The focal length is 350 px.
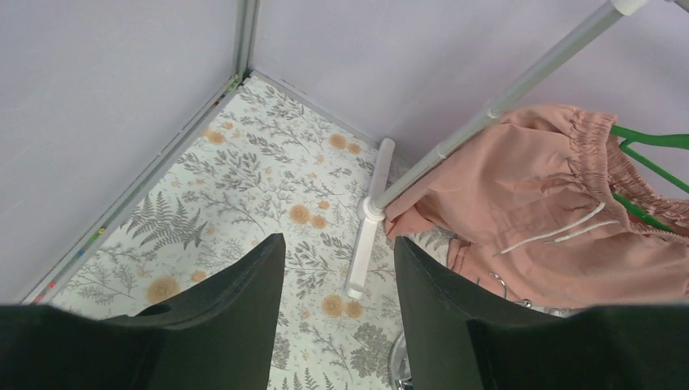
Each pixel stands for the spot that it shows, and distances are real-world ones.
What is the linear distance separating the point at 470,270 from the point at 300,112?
50.5 cm

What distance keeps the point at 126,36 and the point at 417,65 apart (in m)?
0.449

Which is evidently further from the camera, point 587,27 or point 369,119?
point 369,119

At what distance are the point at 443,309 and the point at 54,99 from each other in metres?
0.464

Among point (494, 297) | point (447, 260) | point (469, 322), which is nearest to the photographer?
point (469, 322)

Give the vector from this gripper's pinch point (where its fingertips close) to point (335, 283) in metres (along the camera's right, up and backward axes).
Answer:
(-0.018, -0.139, -0.496)

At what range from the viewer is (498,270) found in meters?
0.703

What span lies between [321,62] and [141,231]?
1.506 ft

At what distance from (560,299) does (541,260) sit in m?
0.102

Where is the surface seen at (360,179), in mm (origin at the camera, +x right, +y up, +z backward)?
(31, 42, -763)

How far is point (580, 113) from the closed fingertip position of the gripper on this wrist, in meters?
0.394

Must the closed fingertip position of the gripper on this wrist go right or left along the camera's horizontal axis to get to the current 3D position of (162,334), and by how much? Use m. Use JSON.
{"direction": "left", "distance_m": 0.024}

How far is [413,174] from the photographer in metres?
0.578

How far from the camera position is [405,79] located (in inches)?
26.15

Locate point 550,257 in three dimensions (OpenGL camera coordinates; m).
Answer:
(0.368, -0.107, -0.625)

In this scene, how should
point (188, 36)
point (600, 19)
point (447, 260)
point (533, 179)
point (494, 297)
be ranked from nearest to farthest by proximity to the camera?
point (494, 297) < point (600, 19) < point (533, 179) < point (188, 36) < point (447, 260)

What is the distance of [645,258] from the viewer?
50.0 cm

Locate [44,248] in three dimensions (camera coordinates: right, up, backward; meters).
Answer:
(-0.429, -0.070, -0.491)

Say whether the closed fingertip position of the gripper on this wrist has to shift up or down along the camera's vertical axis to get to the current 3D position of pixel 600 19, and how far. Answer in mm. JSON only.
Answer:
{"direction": "up", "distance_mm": 177}

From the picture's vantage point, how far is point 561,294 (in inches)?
25.69

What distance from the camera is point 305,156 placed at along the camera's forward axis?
0.738m

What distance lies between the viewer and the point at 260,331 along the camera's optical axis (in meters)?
0.107

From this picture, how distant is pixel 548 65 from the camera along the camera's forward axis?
35.4 centimetres

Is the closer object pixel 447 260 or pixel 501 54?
pixel 501 54

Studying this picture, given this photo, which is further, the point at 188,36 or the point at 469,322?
the point at 188,36

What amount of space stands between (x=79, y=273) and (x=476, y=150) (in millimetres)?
608

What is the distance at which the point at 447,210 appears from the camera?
0.605m
